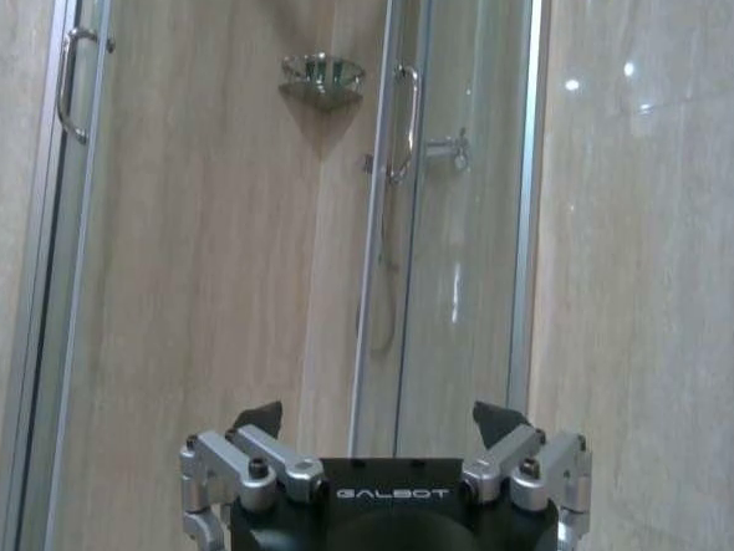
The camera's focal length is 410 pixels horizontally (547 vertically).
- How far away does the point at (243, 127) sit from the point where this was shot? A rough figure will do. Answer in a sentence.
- It's 1.3 metres away.
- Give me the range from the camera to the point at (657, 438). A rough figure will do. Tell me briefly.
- Depth: 0.7 metres.
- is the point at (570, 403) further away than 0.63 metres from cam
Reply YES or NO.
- YES
